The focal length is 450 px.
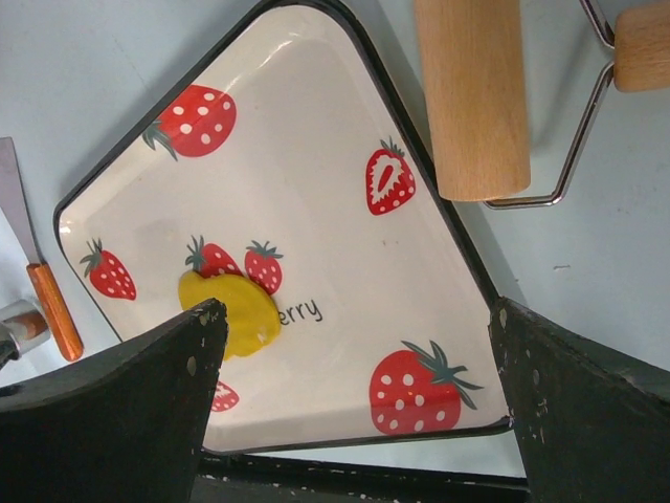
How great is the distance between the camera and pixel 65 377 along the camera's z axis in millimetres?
84

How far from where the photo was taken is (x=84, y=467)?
75 millimetres

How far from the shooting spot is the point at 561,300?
8.64 inches

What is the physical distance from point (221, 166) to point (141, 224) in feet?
0.36

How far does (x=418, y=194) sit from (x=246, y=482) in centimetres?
37.1

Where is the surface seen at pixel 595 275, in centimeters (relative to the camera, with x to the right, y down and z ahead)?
(12.4, 1.1, 20.7)

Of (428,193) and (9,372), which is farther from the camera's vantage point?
(9,372)

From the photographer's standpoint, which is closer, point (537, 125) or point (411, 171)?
point (537, 125)

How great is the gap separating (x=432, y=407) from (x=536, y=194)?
0.15 meters

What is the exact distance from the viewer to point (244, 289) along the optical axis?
0.33m

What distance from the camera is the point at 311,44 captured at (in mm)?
229

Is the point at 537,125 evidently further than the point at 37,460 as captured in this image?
Yes

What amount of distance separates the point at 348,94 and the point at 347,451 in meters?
0.27

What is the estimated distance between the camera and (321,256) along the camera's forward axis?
28.5 centimetres

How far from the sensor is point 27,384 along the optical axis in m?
0.08

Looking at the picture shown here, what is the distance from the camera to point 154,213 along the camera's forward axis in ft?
1.16

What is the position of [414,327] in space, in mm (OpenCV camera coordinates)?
(48, 46, 271)
